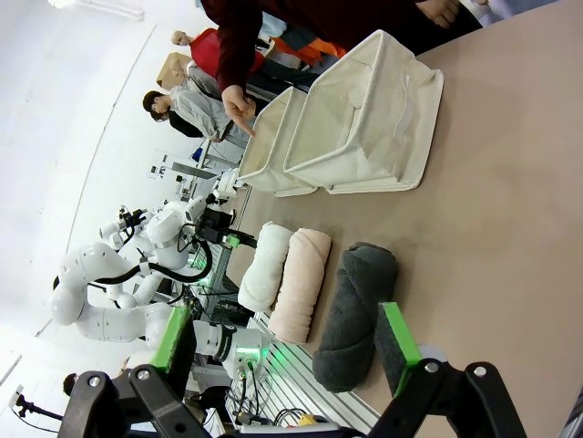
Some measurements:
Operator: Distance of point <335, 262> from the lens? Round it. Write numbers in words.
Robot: Two feet
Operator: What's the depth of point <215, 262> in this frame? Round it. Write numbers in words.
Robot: Seven feet
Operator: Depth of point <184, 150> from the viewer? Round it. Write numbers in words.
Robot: Fifteen feet
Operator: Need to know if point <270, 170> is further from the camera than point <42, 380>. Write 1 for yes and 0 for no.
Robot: 0
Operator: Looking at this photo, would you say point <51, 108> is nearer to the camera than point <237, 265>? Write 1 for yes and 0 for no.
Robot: 0
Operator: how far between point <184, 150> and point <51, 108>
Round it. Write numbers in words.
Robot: Seven feet
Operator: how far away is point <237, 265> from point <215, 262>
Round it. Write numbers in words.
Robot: Four feet
